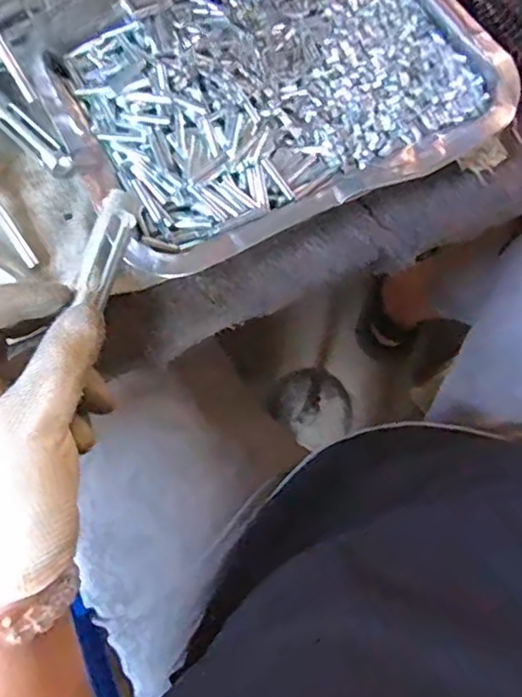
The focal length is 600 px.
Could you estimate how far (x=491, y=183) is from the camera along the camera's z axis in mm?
365

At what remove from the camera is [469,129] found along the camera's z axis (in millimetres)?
349

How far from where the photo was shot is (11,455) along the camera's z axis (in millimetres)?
231

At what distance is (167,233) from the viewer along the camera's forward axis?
0.327 metres

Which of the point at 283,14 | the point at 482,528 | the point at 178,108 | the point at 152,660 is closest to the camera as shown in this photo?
the point at 482,528

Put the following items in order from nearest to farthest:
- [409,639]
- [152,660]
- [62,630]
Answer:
[409,639]
[62,630]
[152,660]

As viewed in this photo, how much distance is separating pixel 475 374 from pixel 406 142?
25.2 centimetres

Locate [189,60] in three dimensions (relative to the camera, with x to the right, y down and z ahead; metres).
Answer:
(-0.042, -0.167, 0.343)

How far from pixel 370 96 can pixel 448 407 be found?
0.303 metres

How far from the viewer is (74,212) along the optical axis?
34.6 cm

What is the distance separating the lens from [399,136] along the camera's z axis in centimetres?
35.4

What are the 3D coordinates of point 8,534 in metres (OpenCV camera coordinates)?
(-0.098, 0.072, 0.231)

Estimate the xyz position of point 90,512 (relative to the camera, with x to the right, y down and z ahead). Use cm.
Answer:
(-12.3, 11.8, 43.1)

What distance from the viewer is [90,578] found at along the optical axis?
43.7 centimetres

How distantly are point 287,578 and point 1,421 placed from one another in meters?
0.138

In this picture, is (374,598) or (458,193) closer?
(374,598)

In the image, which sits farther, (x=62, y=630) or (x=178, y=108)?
(x=178, y=108)

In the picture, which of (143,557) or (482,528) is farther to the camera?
(143,557)

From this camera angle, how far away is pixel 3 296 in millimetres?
259

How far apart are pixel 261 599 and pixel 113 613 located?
0.215 meters

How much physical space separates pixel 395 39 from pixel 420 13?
0.025 m

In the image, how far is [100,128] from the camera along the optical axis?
0.336 metres

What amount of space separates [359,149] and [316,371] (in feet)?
1.918
